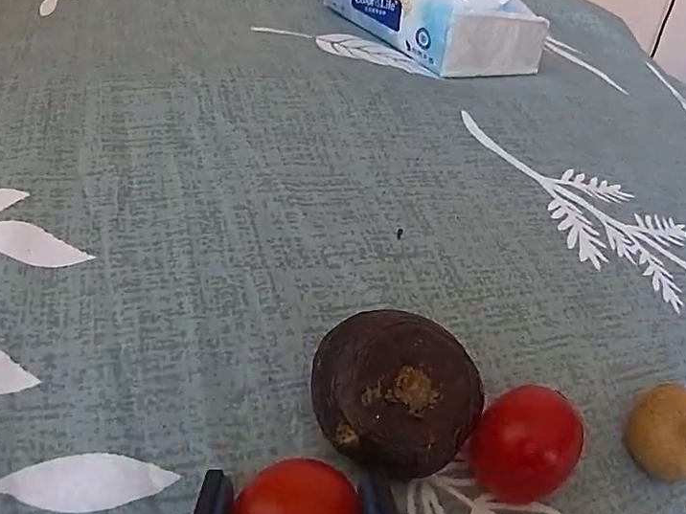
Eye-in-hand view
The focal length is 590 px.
Suppose someone at the camera is told the small tan fruit at x=665, y=429 is leftward of the dark purple fruit at x=394, y=385. Were they told the truth? Format: JSON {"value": "no"}
If the small tan fruit at x=665, y=429 is dragged toward the dark purple fruit at x=394, y=385, which side of the small tan fruit at x=665, y=429 leads, right or left? Format: JSON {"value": "left"}
